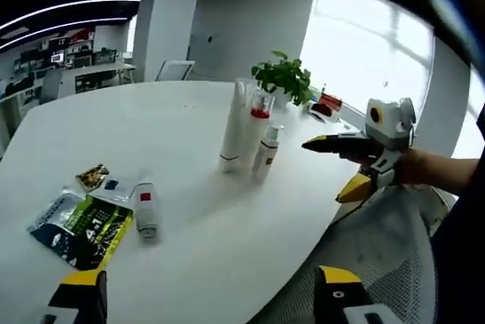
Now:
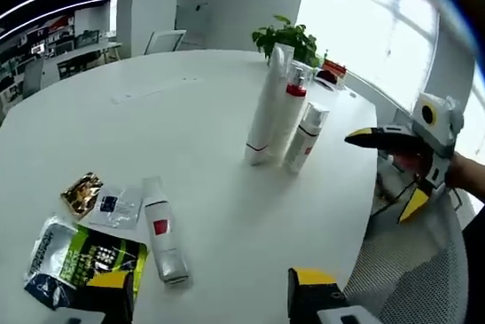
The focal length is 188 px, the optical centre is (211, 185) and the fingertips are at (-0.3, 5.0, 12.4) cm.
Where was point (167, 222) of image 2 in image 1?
[150, 194]
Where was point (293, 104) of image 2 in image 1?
[256, 124]
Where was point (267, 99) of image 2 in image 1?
[233, 120]
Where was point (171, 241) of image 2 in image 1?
[150, 205]
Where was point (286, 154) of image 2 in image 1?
[253, 165]
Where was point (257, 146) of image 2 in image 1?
[227, 156]
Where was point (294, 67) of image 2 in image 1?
[258, 96]
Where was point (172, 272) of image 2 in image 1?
[146, 224]
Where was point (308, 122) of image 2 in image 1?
[268, 137]
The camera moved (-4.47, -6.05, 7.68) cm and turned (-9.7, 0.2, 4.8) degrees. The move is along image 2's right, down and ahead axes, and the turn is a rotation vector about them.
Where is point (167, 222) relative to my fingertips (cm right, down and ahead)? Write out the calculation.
Same point in image 1: (150, 194)
Lens distortion: small
With the camera's turn undone = (150, 194) rotated by (9.7, -0.2, -4.8) degrees = (149, 167)
Shift in y = 167 − 222 = -55 px
Pixels from centre = 167 − 185 = -18 px
Depth = (focal length × move down − pixels from centre × move ahead) ÷ shift = (188 × (-6.05) − (-18) × 7.68) ÷ (-55) = (-1137.4 − (-138.24)) ÷ (-55) = -999.16 ÷ (-55) = 18.2 cm
Right of the camera ≈ -4.4 cm
Down from the camera ≈ 3.7 cm
Offset = (right, down, depth) − fingertips = (-4.4, 3.7, 18.2) − (-0.3, 5.0, 12.4) = (-4.1, -1.3, 5.8) cm
Between the fingers? no
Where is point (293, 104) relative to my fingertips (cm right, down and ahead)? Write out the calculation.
Same point in image 1: (256, 124)
Lens distortion: too large to triangulate
Depth by eye ≈ 23.6 cm
Right of the camera ≈ 11.9 cm
Down from the camera ≈ -11.8 cm
Offset = (right, down, depth) − fingertips = (11.9, -11.8, 23.6) − (-0.3, 5.0, 12.4) = (12.2, -16.8, 11.2) cm
Between the fingers? no
